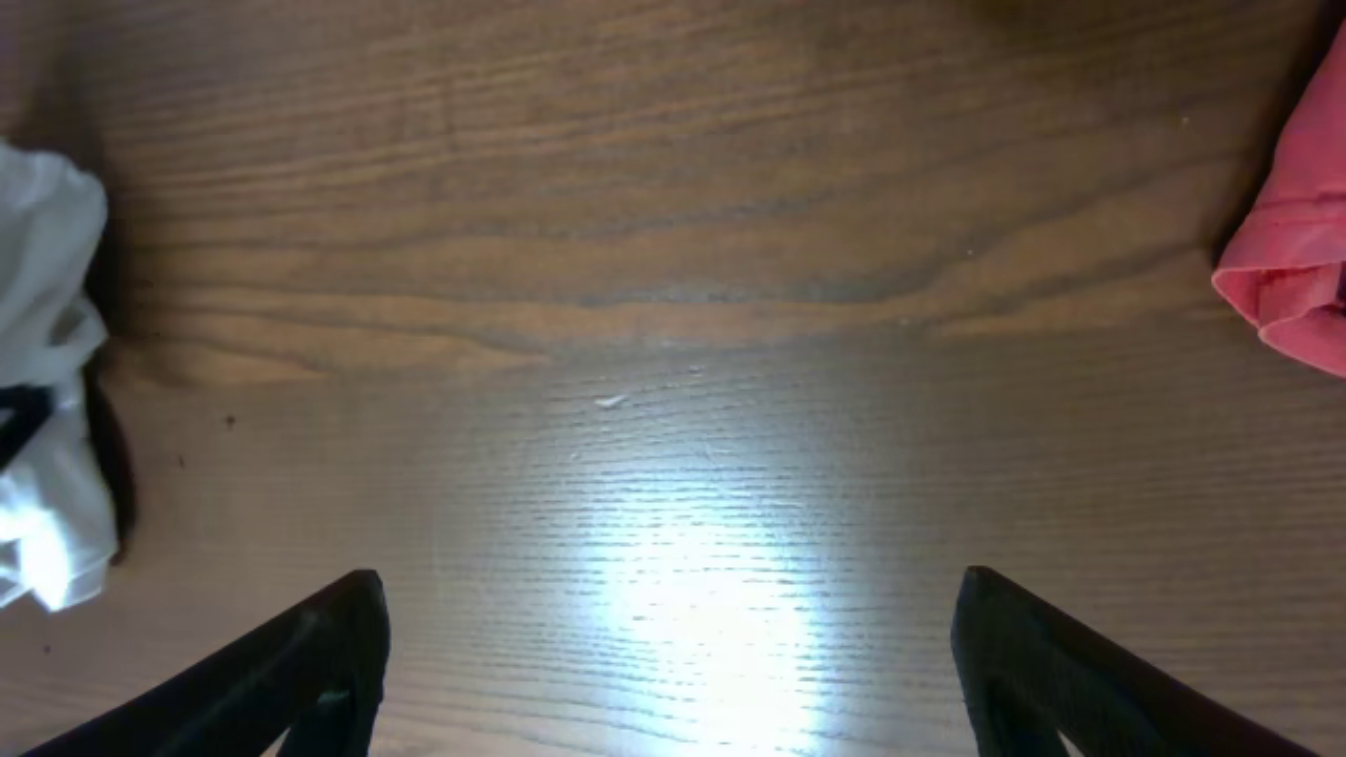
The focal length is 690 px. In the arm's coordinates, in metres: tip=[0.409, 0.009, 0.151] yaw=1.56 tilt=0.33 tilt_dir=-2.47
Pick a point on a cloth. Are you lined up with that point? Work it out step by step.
Cloth: pixel (1277, 274)
Spot straight below the gripper: (762, 399)
Error right in the image ~ 0.145 m
Error up in the image ~ 0.048 m
Image right, in the arm's axes = (cos(yaw), sin(yaw)) = (cos(1.56), sin(1.56)) = (0.011, 1.000)
Image up, in the arm's axes = (-sin(yaw), cos(yaw)) = (-1.000, 0.011)
Move = error right * image right + error up * image up = 0.145 * (0.011, 1.000) + 0.048 * (-1.000, 0.011) = (-0.046, 0.146) m
Target = tip + move = (0.409, 0.009) + (-0.046, 0.146) = (0.363, 0.155) m
Length of the move = sqrt((-0.046)**2 + 0.146**2) = 0.153 m
Lined up (within 0.02 m)? 0.153 >= 0.02, so no
